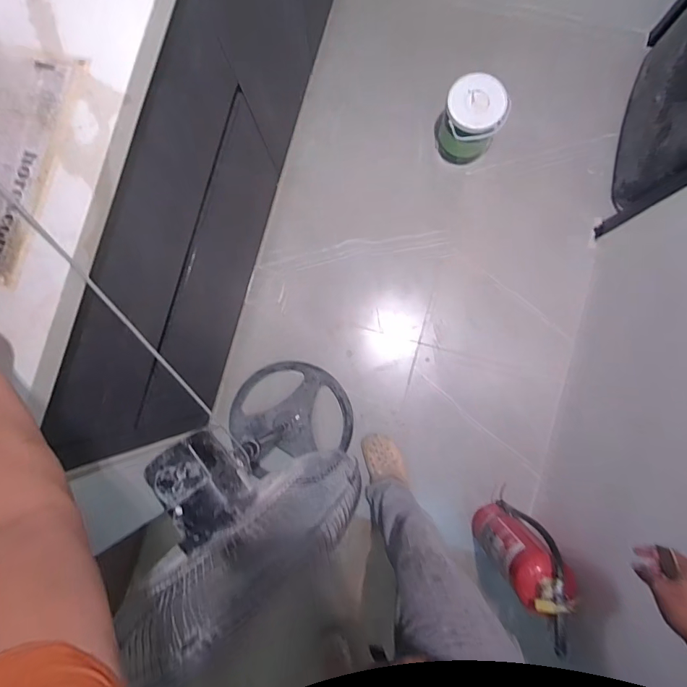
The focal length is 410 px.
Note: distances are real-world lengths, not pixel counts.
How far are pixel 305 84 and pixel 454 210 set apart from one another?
2.232 feet

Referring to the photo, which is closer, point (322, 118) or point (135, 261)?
point (135, 261)

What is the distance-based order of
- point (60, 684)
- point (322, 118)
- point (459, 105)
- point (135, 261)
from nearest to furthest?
1. point (60, 684)
2. point (135, 261)
3. point (459, 105)
4. point (322, 118)

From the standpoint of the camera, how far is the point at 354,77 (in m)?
1.46

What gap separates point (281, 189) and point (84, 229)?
927 mm

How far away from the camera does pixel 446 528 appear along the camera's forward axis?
1.34 m

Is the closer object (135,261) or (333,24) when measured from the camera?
(135,261)

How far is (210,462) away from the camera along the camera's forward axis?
0.60 metres

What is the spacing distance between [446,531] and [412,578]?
25.25 inches

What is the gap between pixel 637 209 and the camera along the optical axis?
4.008 feet

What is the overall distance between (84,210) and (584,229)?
148.1 centimetres

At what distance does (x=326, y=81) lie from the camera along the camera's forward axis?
1.47m

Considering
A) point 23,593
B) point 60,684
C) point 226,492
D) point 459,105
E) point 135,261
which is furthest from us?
point 459,105

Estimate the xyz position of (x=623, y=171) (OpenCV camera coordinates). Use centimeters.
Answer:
(90.3, -55.6, 132.4)

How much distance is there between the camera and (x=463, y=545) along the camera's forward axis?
1320mm

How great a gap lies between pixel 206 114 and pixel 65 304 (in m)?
0.50

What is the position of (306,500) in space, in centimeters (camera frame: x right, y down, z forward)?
(-11.6, 49.8, 130.1)

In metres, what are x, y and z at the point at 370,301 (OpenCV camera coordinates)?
(0.093, -0.145, 1.410)

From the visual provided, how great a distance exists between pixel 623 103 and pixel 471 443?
131.3 centimetres

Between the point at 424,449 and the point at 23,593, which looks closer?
the point at 23,593

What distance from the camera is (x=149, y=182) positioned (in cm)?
67.9

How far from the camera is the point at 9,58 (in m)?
0.58

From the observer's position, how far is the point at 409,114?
1369 mm
